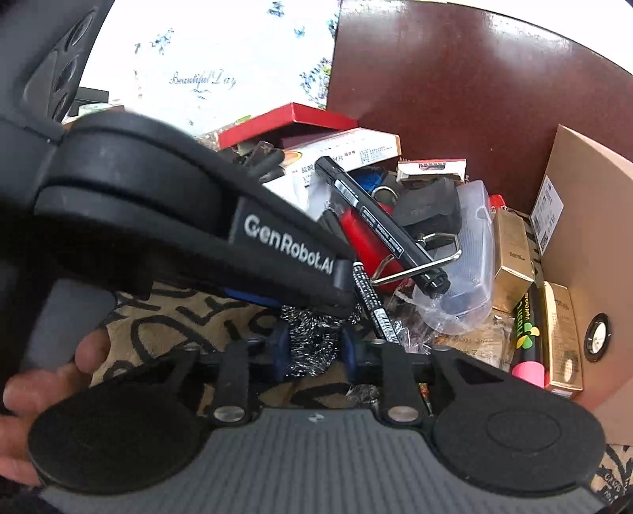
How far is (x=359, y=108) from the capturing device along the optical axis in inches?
12.80

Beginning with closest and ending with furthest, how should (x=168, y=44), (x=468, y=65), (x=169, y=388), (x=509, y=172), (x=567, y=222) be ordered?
(x=169, y=388)
(x=567, y=222)
(x=468, y=65)
(x=509, y=172)
(x=168, y=44)

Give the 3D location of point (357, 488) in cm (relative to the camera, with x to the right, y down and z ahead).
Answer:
(0.6, 3.6, 3.6)

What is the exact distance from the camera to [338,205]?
20.5 centimetres

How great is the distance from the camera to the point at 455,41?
0.747ft

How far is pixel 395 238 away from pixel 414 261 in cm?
1.7

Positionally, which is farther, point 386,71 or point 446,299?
point 386,71

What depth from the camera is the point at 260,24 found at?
0.31 meters

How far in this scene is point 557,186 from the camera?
0.20 m

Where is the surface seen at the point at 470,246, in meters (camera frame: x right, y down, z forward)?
(0.085, -0.007, 0.151)

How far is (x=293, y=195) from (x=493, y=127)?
24.6 centimetres

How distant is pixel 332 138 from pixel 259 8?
0.25m

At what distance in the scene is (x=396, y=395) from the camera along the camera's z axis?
64 millimetres

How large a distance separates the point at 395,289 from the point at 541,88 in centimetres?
27.9

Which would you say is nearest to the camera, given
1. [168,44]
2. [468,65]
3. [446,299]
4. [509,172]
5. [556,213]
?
[446,299]

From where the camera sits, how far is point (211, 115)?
431 millimetres

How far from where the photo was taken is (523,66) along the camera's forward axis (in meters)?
0.20

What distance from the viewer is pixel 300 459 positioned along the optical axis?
0.04 m

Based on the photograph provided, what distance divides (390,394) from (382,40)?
0.35 m

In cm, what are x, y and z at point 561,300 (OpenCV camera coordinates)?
(15.6, 2.7, 13.9)

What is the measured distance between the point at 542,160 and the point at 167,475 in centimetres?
37.8

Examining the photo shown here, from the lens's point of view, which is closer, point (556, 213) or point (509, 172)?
point (556, 213)

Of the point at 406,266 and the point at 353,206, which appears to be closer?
the point at 406,266
